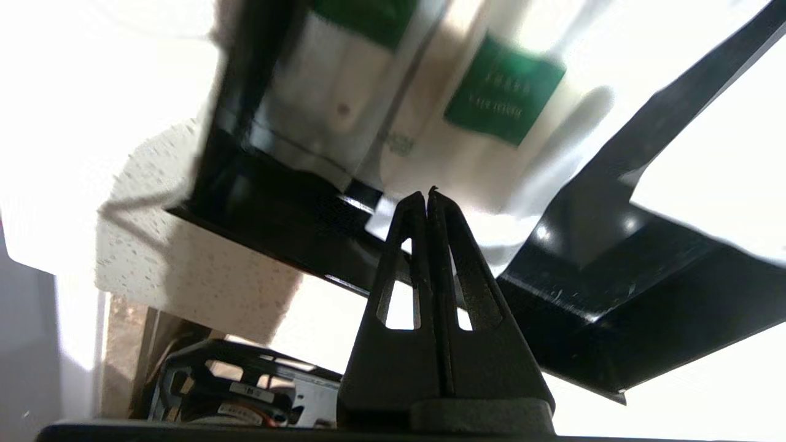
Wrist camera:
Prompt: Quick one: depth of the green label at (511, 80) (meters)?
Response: 0.125 meters.

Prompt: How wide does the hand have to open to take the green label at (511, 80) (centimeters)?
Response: 2.8 centimeters.

